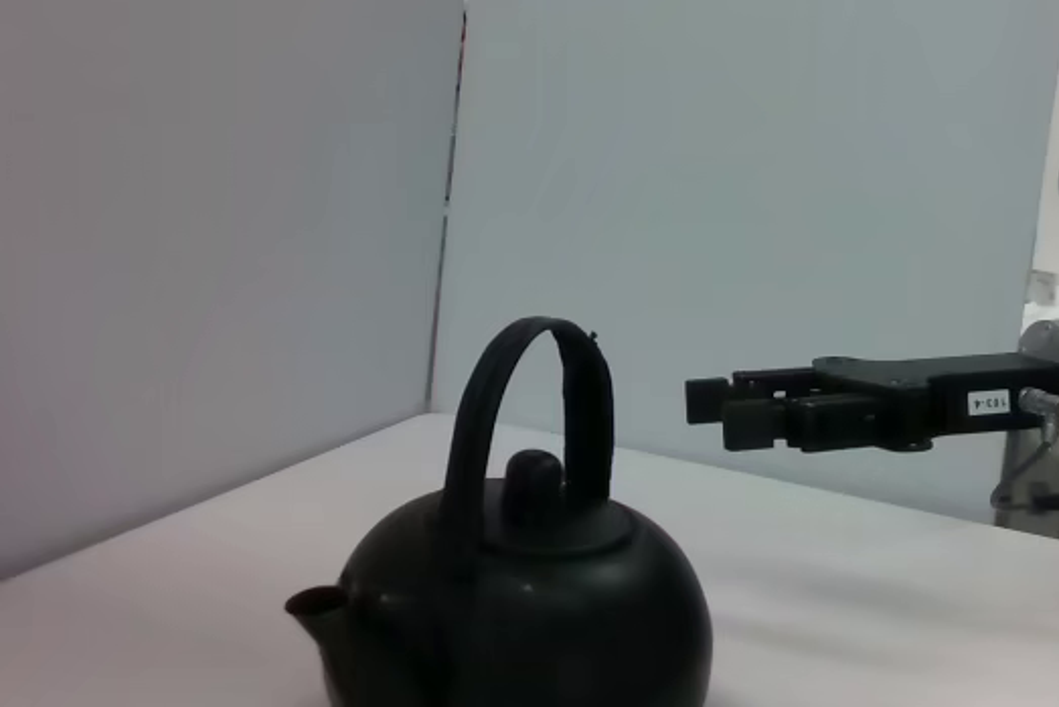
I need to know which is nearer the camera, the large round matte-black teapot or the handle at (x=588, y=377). large round matte-black teapot
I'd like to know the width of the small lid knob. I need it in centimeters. 2.0
